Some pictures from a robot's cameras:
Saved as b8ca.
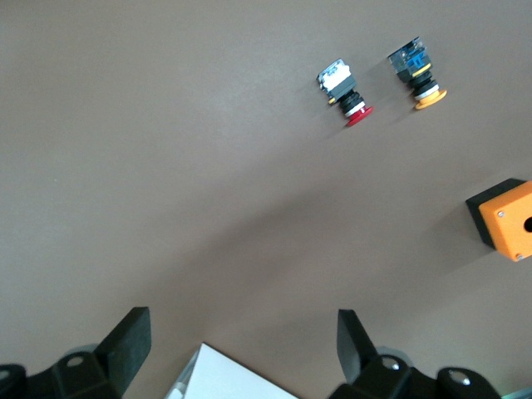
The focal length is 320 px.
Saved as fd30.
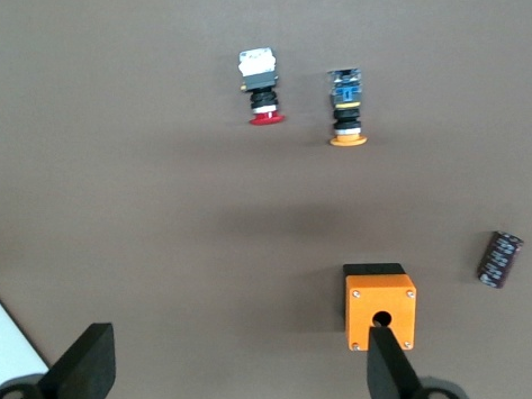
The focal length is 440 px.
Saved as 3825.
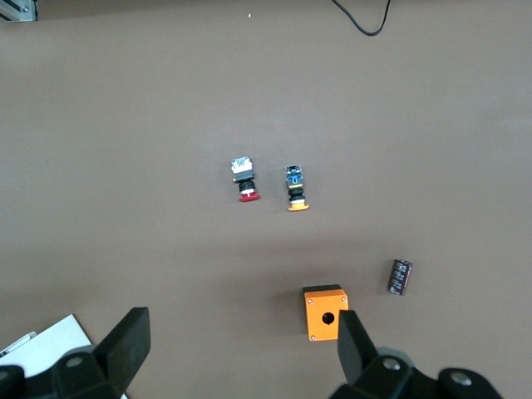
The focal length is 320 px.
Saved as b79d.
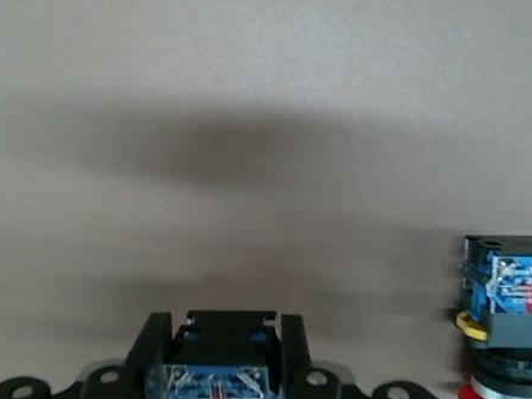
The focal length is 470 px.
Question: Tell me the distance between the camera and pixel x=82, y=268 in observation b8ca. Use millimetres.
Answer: approx. 493 millimetres

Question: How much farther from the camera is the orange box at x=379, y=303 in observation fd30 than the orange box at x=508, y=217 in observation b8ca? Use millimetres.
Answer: 81 millimetres

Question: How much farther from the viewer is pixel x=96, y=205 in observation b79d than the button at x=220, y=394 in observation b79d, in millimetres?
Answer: approx. 66 millimetres

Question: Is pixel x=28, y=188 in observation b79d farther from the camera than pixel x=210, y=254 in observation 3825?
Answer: no

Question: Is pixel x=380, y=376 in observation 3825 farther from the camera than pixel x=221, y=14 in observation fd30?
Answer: no

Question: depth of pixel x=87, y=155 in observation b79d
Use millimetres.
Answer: approx. 203 millimetres

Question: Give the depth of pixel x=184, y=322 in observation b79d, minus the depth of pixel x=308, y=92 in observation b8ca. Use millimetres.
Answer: -208 millimetres

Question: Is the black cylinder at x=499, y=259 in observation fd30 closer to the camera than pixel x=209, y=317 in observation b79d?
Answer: no

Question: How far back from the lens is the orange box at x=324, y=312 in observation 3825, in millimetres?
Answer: approx. 559 millimetres

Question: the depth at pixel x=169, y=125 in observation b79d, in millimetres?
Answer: approx. 199 millimetres

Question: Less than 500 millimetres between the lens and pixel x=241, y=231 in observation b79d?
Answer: yes

